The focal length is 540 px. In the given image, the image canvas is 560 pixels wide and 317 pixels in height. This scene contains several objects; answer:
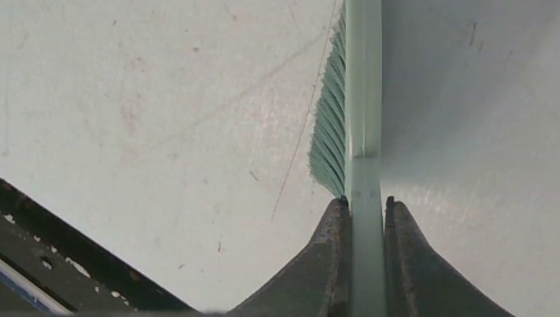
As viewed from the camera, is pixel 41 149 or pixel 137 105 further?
pixel 41 149

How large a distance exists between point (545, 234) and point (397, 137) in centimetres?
8.1

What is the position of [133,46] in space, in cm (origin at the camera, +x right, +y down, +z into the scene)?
(-8.3, -6.5, 33.2)

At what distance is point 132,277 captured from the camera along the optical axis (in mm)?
400

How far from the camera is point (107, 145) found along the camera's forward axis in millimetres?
370

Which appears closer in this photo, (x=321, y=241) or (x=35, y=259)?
(x=321, y=241)

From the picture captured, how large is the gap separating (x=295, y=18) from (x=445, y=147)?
0.097 metres

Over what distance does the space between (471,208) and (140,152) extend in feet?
0.683

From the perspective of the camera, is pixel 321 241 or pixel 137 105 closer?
pixel 321 241

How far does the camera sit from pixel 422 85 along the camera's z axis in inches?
9.44

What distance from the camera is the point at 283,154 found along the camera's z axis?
294 millimetres

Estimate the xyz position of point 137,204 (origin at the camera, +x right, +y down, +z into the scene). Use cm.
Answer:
(-9.0, 3.0, 37.1)

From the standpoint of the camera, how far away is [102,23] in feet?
1.119

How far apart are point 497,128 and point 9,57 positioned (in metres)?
0.329

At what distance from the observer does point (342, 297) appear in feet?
0.281

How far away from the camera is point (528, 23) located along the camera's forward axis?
0.206 metres

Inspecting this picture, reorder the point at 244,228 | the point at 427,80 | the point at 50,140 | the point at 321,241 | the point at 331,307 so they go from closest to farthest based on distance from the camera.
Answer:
1. the point at 331,307
2. the point at 321,241
3. the point at 427,80
4. the point at 244,228
5. the point at 50,140

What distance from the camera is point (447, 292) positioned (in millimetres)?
84

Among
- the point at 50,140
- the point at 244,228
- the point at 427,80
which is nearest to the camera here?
the point at 427,80

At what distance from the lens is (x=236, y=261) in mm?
336

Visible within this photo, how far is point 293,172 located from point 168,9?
0.113 m

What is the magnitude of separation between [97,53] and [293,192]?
0.152 meters

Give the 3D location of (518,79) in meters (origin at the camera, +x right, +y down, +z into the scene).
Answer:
(0.100, -0.033, 0.215)
